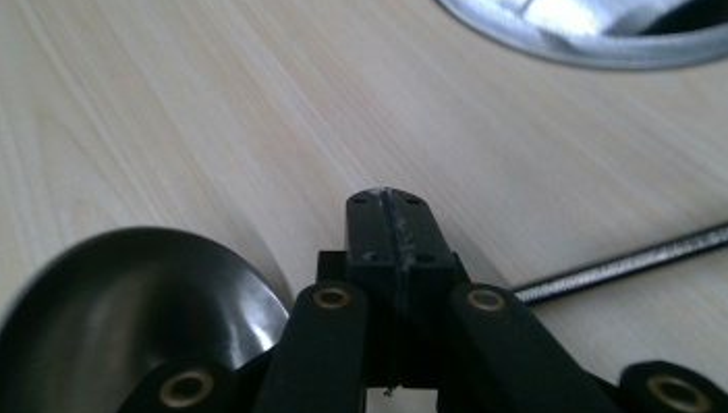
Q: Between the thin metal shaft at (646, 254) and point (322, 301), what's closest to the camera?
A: Point (322, 301).
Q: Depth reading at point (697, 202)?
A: 12.5 centimeters.
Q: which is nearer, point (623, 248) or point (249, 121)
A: Point (623, 248).
